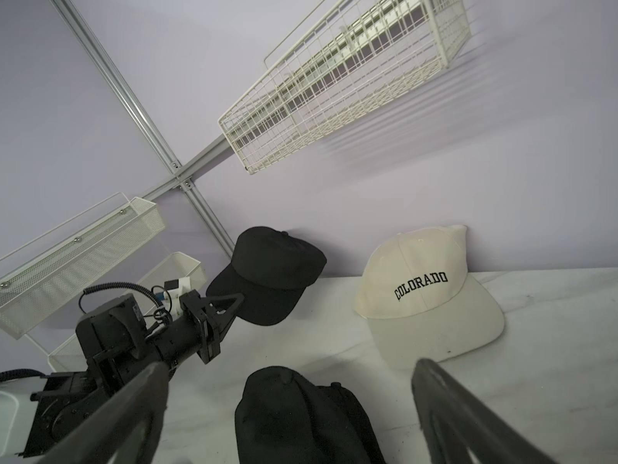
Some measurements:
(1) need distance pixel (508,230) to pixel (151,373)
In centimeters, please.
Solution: 48.9cm
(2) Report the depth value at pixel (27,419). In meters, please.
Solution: 0.253m
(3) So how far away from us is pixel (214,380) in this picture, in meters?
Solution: 0.562m
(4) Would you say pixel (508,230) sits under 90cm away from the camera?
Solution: yes
